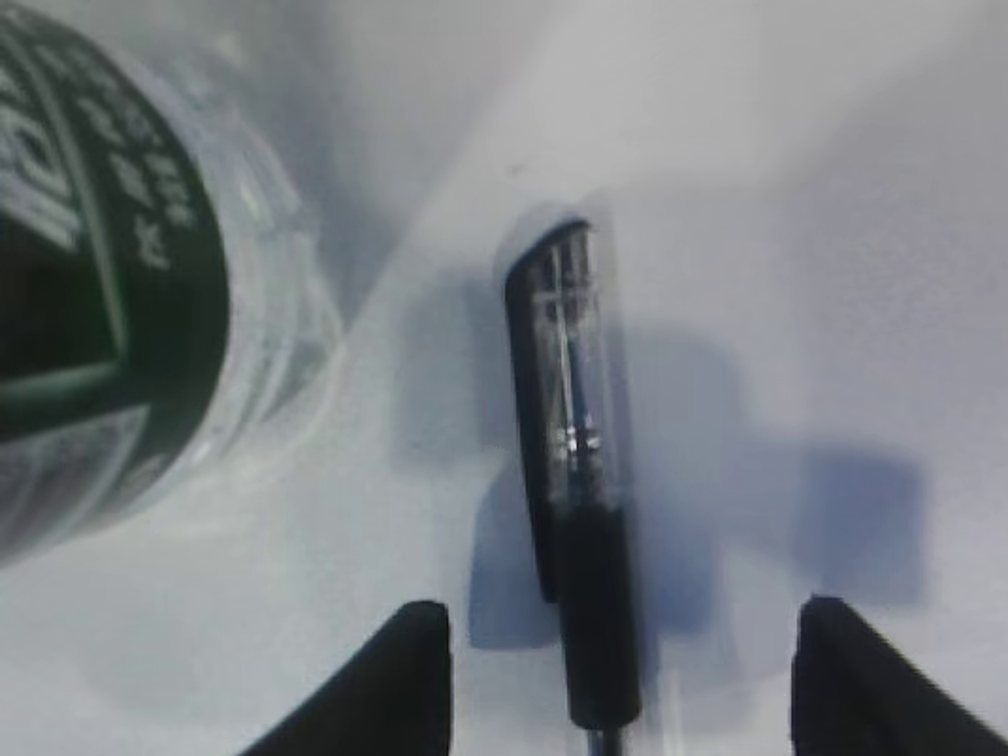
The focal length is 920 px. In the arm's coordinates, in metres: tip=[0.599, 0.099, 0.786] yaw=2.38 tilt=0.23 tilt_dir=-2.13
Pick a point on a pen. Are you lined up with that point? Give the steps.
Pen: pixel (575, 500)
Going straight down, the gripper lands at: (621, 650)
Gap right in the image ≈ -0.007 m
Gap up in the image ≈ 0.020 m
Image right, in the arm's axes = (cos(yaw), sin(yaw)) = (cos(2.38), sin(2.38)) = (-0.724, 0.690)
Image up, in the arm's axes = (-sin(yaw), cos(yaw)) = (-0.690, -0.724)
Move = gap right × image right + gap up × image up = -0.007 × (-0.724, 0.690) + 0.020 × (-0.690, -0.724) = (-0.009, -0.019) m
New position = tip + move = (0.599, 0.099) + (-0.009, -0.019) = (0.590, 0.080) m
Distance to move = √((-0.009)² + (-0.019)²) = 0.021 m
Lined up (within 0.02 m)? 0.021 ≥ 0.02, so no
